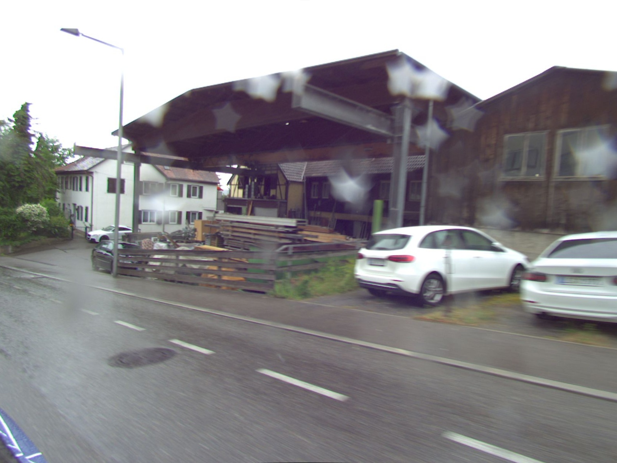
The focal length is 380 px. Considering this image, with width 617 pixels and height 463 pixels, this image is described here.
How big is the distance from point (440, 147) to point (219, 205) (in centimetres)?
3289

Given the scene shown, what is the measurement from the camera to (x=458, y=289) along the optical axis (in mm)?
7704

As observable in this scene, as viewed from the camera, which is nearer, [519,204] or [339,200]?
[519,204]

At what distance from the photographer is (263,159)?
24.2 meters

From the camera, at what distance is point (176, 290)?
10.9 metres

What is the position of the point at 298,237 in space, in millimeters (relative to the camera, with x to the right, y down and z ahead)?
(-337, 195, 13533)

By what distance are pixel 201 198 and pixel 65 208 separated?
13.6 metres

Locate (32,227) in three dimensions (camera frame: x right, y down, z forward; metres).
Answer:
(-21.27, -0.30, 29.66)

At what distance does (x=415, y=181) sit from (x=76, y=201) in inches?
1223

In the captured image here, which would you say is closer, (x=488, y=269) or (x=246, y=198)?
(x=488, y=269)

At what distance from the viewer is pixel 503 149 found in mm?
10665

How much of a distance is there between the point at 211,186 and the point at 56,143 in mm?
21699

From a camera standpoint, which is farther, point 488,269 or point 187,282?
point 187,282

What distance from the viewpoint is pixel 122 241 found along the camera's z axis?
32.0m

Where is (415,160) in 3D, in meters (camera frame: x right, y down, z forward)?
(6.70, -4.30, 23.93)

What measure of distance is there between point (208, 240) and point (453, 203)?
452 inches

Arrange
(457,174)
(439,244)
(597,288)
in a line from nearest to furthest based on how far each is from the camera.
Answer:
(597,288) < (439,244) < (457,174)

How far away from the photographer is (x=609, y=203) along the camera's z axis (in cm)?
884

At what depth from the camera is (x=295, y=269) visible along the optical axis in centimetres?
919

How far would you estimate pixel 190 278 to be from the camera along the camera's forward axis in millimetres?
11202

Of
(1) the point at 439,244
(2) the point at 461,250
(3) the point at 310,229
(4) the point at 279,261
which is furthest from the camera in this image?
(3) the point at 310,229

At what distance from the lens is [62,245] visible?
3048 centimetres

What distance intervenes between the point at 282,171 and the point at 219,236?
14.1m
